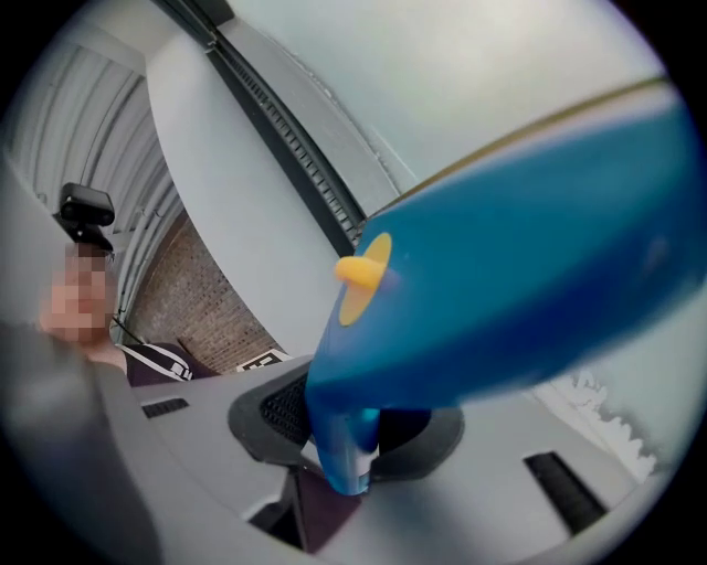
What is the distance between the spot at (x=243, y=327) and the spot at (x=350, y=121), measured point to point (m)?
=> 1.996 m.
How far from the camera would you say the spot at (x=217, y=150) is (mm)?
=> 231 mm.
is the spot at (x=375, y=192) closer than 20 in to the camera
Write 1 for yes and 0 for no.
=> 1
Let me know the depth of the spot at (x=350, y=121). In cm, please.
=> 16.2 cm.
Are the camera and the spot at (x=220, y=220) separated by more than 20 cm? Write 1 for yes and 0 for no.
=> 1
